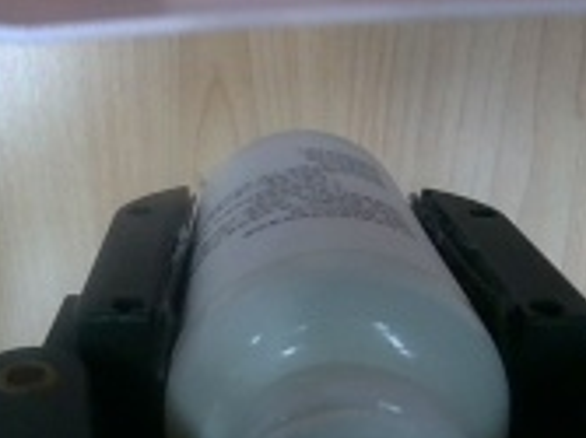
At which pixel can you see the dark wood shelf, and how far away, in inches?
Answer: I'd need a view that shows the dark wood shelf, and this one doesn't.
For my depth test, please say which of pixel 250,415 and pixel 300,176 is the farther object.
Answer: Pixel 300,176 is the more distant one.
